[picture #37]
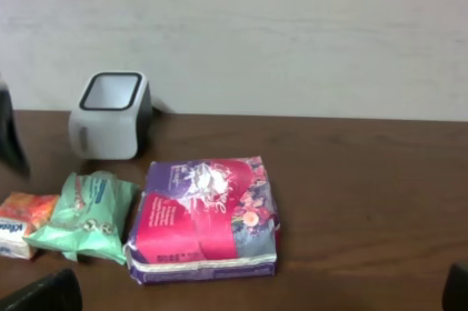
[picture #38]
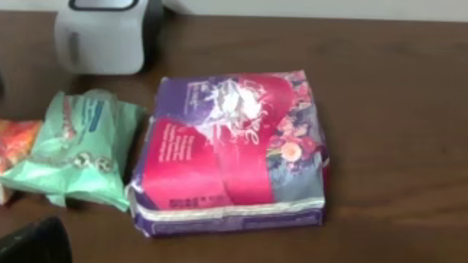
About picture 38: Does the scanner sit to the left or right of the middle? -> left
